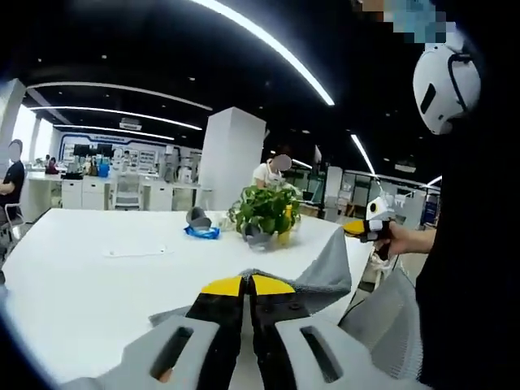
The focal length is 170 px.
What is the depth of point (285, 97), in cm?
286.0
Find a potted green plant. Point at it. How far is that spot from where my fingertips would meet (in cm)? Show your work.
Where the fingertips would meet: pixel (251, 263), depth ≈ 12.4 cm
Potted green plant: pixel (261, 207), depth ≈ 85.1 cm
Forward = object depth - fingertip depth = 85.1 - 12.4 = 72.7 cm
Right of the fingertips ≈ 3.5 cm
Down from the fingertips ≈ 0.0 cm
Distance = √(forward² + right² + down²) = √(72.7² + 3.5² + 0.0²) = 72.8 cm
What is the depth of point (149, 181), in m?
2.639
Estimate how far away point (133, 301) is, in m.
0.270
